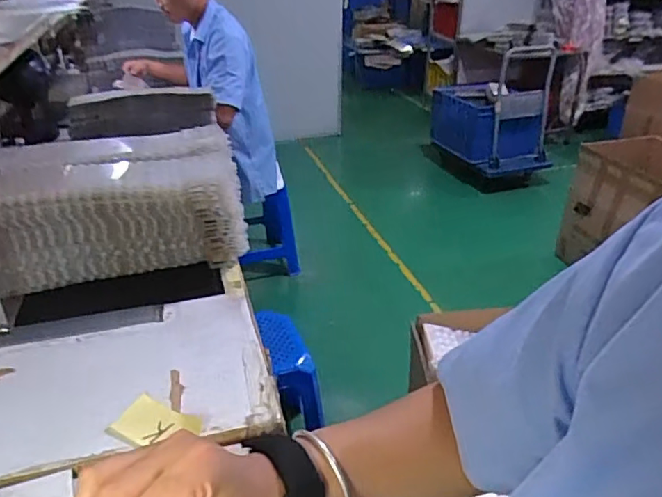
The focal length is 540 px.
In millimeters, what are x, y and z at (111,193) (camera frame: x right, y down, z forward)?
(-375, -93, 910)

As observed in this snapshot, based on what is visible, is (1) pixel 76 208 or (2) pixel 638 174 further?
(2) pixel 638 174

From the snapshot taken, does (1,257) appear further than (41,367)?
Yes

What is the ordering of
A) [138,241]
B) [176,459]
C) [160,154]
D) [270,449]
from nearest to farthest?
1. [176,459]
2. [270,449]
3. [138,241]
4. [160,154]

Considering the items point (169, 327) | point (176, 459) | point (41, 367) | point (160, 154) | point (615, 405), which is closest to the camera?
point (615, 405)

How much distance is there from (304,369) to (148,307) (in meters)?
0.576

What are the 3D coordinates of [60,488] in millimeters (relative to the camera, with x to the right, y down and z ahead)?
(-302, 268, 595)

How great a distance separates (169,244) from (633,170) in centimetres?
208.6

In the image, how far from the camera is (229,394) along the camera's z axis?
0.727 meters

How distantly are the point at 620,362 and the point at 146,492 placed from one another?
0.216 m

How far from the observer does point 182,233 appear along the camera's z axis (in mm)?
984

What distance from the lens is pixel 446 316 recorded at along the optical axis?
125.7 cm

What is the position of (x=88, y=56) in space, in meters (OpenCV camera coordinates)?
(-1.143, -0.903, 2.512)

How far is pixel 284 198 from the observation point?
236.5cm

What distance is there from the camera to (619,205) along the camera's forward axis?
2337 millimetres

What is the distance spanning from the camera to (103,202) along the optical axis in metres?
0.911

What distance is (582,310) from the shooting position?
247 millimetres

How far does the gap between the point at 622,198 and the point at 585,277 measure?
2.376 metres

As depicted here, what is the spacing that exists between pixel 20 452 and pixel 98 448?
101mm

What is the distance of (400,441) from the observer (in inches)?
14.40

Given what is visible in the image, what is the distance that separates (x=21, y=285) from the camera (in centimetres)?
92.4

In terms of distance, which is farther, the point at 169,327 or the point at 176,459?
the point at 169,327

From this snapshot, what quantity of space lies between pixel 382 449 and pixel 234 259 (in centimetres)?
70.9
